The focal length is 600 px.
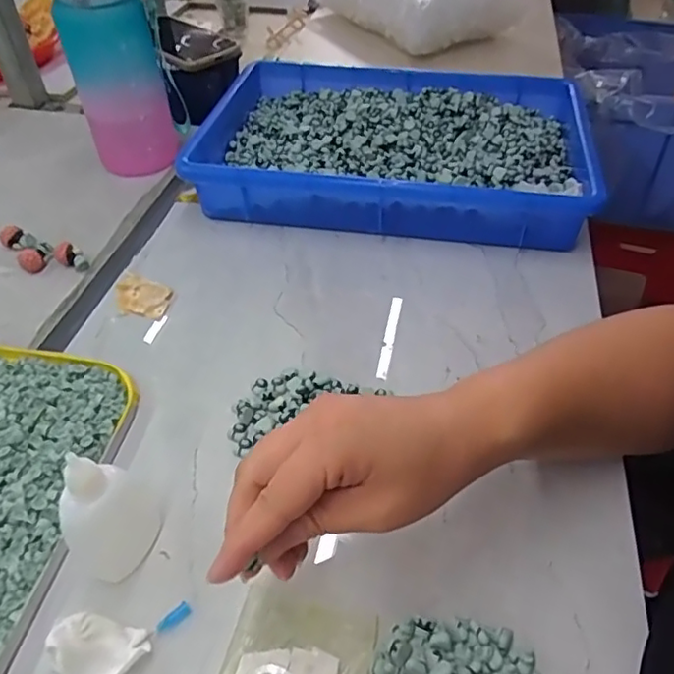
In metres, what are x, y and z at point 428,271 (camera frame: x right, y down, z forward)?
(0.080, -0.057, 0.510)

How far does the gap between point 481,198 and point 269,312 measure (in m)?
0.20

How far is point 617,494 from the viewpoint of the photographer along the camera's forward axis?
0.35 m

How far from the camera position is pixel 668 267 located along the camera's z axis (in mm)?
1527

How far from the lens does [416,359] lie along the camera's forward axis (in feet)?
1.44

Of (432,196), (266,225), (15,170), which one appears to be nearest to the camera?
(432,196)

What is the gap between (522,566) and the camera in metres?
0.33

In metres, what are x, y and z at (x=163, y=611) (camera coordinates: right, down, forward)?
(-0.089, 0.141, 0.323)

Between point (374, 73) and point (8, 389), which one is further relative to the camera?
point (374, 73)

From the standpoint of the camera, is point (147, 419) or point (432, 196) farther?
point (432, 196)

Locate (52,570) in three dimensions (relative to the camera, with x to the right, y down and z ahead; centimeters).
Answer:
(-15.0, 12.3, 33.4)

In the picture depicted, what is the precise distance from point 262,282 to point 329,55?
542 millimetres

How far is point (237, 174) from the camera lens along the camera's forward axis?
514 millimetres

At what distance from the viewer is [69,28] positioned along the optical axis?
0.53 m

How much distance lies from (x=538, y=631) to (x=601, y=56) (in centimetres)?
121.5

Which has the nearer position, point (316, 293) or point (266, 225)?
point (316, 293)

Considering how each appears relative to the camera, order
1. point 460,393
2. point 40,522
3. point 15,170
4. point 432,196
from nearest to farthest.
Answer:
point 460,393, point 40,522, point 432,196, point 15,170

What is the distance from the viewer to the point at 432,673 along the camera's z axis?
0.29 m

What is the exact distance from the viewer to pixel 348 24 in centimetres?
92.5

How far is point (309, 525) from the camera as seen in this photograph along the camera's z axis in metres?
0.27

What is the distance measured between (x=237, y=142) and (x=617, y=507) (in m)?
0.48

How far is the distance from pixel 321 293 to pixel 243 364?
0.09 m

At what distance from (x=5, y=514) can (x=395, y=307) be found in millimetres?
289
